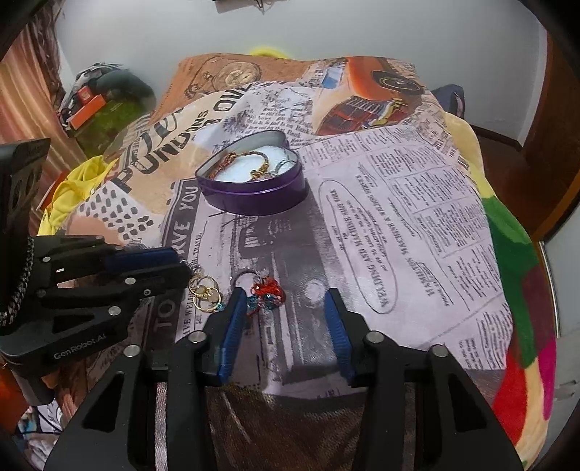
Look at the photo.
From the camera's viewpoint, the closer of the point at (320, 258) and the point at (186, 226) is the point at (320, 258).
The distance between the camera and the point at (145, 264) comes out to 14.1 centimetres.
Measured from the camera, the point at (412, 175) is 18.7 centimetres away.
Comparing the point at (217, 410) with the point at (160, 199), the nearer to the camera is the point at (217, 410).
A straight line from the point at (160, 199) to the point at (316, 207) would be 16.8 centimetres long.
Relative to the camera, the point at (316, 207) sits at a depth of 18.1 centimetres.
